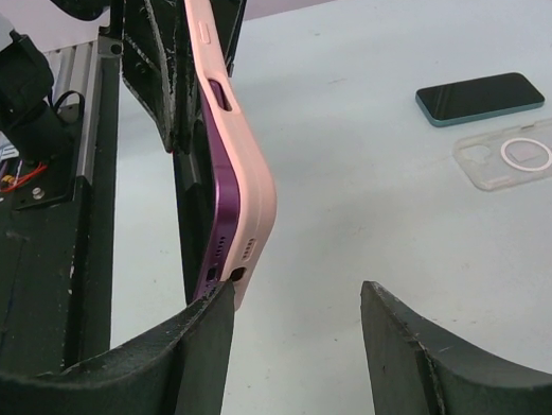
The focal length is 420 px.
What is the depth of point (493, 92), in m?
0.523
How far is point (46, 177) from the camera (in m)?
0.511
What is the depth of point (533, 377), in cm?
6.4
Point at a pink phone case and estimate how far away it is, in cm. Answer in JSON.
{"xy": [251, 170], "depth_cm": 12.6}
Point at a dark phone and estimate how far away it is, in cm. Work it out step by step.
Pixel: (492, 96)
Edges: (423, 109), (535, 88)
Size in pixels = sqrt((535 - 423)^2 + (109 - 88)^2) = 114 px
Actual size: about 14.8 cm
Distance from the camera = focal length * actual size / size in pixels = 420 * 14.8 / 114 = 54.5 cm
